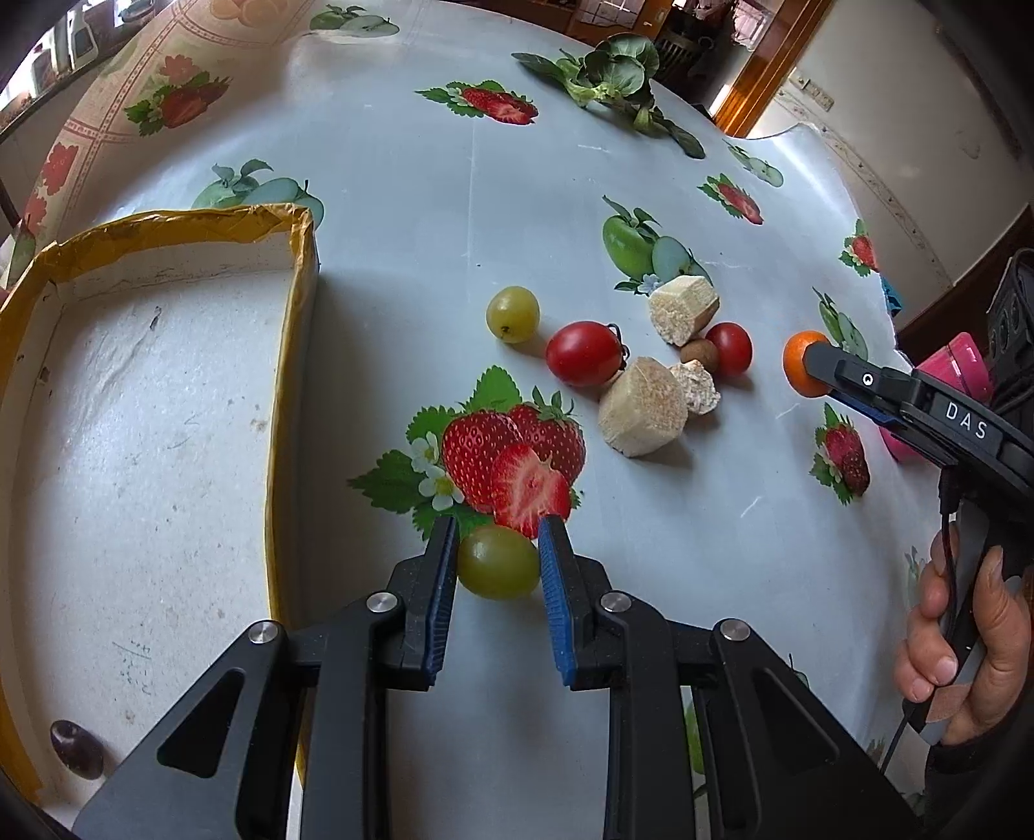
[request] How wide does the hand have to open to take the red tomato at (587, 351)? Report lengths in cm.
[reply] It's about 3.6 centimetres across.
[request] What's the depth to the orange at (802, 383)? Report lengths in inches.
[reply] I'd estimate 6.4 inches.
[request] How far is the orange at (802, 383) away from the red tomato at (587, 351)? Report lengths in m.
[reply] My estimate is 0.121 metres.
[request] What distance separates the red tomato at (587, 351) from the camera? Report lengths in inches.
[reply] The depth is 6.4 inches.
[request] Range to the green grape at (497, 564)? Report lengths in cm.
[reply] I'd say 11.1 centimetres.
